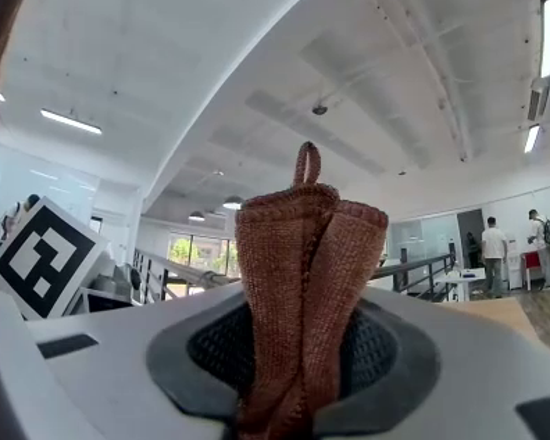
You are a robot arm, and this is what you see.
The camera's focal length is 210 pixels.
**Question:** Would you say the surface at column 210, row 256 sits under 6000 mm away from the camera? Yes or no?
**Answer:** No

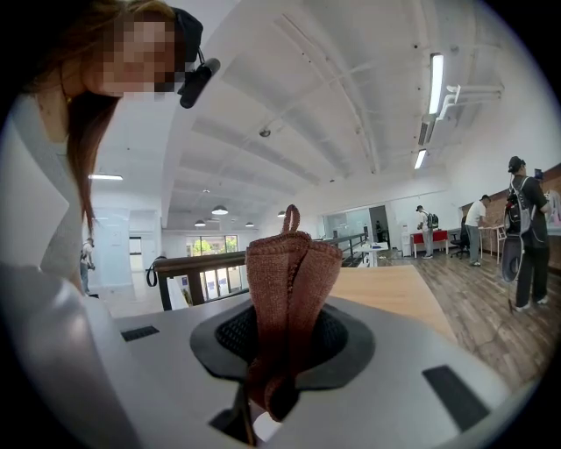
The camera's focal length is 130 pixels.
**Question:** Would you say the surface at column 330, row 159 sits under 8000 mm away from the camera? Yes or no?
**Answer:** Yes

